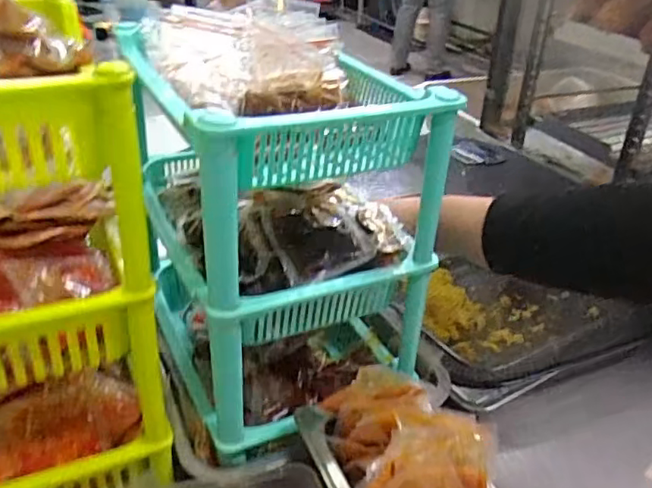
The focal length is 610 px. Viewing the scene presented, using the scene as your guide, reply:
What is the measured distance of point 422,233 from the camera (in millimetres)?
493

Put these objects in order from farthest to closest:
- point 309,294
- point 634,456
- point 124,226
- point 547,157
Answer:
point 547,157 > point 634,456 > point 309,294 > point 124,226

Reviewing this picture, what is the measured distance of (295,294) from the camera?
1.489 ft

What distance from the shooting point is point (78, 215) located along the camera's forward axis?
0.523 m

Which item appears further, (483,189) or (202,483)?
(483,189)

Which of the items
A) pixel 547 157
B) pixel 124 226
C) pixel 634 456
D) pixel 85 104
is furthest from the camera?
pixel 547 157

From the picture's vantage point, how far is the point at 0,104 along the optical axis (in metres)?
0.323

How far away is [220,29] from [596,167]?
0.583m

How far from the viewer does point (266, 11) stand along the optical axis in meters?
0.607

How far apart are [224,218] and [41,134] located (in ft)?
0.402

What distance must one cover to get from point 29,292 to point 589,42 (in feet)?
2.485

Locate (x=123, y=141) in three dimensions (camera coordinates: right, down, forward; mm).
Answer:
(-123, -62, 369)

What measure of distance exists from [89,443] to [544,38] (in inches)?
30.27

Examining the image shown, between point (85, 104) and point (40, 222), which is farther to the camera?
point (40, 222)

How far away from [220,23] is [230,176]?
0.896ft

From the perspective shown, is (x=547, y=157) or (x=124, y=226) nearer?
(x=124, y=226)

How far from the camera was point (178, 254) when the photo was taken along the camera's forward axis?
498 millimetres

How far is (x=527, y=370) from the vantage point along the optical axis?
628 mm

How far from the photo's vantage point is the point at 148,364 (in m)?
0.453

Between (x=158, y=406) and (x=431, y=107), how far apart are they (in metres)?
0.309

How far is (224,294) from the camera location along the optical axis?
44.3 centimetres

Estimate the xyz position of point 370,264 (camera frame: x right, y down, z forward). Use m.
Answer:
(0.035, 0.017, 0.481)

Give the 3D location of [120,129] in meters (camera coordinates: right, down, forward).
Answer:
(-0.123, -0.068, 0.363)
